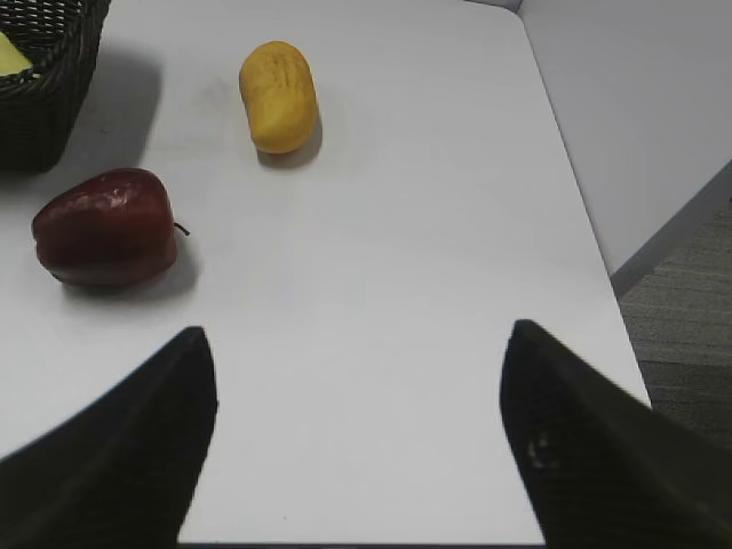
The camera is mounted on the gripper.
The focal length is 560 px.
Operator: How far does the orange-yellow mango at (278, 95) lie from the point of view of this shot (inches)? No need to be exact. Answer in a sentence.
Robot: Measured from the camera, the orange-yellow mango at (278, 95) is 19 inches away.
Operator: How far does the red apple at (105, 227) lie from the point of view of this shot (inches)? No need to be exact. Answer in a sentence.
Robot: Measured from the camera, the red apple at (105, 227) is 14 inches away.
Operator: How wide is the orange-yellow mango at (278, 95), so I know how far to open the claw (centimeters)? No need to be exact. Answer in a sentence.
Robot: The estimated width of the orange-yellow mango at (278, 95) is 6 centimeters.
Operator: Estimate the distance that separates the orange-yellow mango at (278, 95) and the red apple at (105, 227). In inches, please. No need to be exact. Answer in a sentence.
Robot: Measured point to point, the orange-yellow mango at (278, 95) and the red apple at (105, 227) are 8 inches apart.
